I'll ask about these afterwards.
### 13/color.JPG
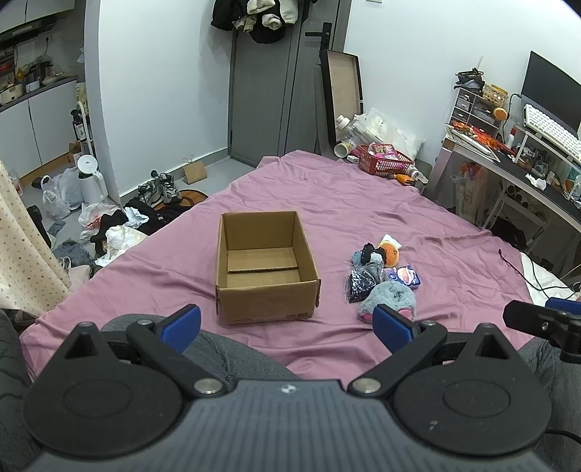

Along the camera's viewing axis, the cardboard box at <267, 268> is five hundred thirty-three millimetres out.
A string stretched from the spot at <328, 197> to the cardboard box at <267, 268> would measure three hundred twenty-five millimetres.
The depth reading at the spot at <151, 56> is one thousand thirty-two millimetres.
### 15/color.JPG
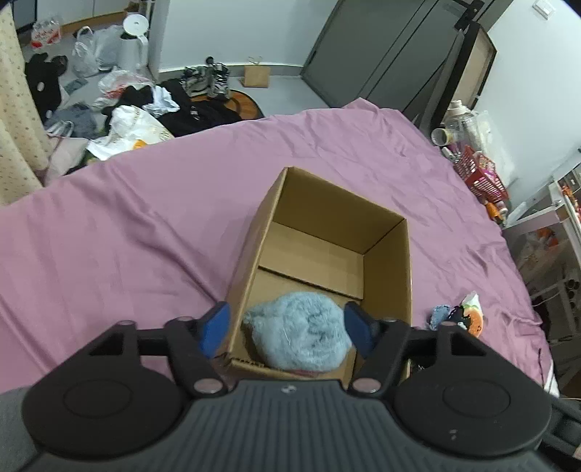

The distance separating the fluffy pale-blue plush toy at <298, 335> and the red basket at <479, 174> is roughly six hundred eighty-four millimetres.
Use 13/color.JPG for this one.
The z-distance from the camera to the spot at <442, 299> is four hundred ninety-seven millimetres.
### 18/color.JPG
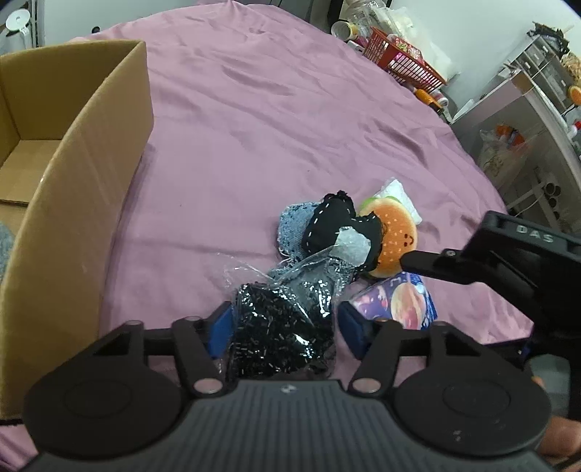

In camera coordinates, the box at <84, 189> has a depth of ninety millimetres.
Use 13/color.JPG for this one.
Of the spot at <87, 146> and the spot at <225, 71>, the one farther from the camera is the spot at <225, 71>.
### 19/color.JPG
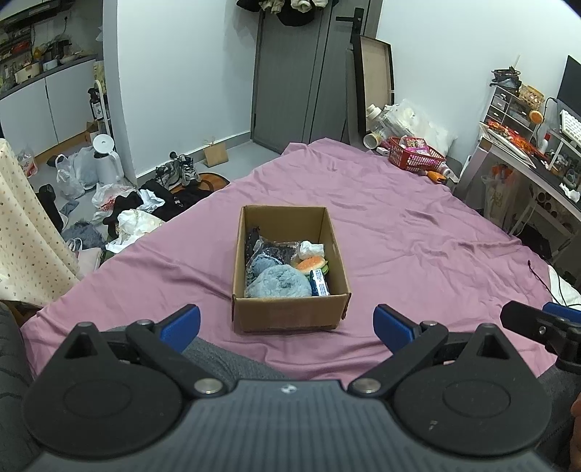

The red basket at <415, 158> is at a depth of eight hundred seven millimetres.
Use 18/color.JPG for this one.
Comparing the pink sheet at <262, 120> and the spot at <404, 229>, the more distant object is the pink sheet at <262, 120>.
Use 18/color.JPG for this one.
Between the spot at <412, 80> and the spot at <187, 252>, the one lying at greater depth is the spot at <412, 80>.
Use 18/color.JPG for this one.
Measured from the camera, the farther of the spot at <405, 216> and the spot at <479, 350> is the spot at <405, 216>.
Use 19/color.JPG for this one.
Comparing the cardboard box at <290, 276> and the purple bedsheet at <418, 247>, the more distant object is the purple bedsheet.
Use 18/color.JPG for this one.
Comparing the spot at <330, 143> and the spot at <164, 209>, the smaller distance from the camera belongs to the spot at <164, 209>.
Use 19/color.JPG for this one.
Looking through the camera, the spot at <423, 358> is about seventy millimetres away.
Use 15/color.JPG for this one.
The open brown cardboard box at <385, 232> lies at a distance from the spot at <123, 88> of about one thousand forty-three millimetres.
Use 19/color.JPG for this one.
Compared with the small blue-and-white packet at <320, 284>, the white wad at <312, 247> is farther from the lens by sixty-nine millimetres.
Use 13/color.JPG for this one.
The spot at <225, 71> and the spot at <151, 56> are five hundred seventy-nine millimetres apart.
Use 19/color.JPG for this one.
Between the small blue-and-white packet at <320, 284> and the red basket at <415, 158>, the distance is six hundred fifty-five millimetres.
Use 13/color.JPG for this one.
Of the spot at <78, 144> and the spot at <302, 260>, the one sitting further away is the spot at <78, 144>.
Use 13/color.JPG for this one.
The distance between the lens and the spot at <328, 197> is seven hundred fifty-five millimetres.
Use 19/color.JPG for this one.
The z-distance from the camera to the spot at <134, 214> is seven hundred seventy millimetres.
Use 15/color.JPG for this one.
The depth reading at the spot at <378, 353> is seventy-five millimetres.
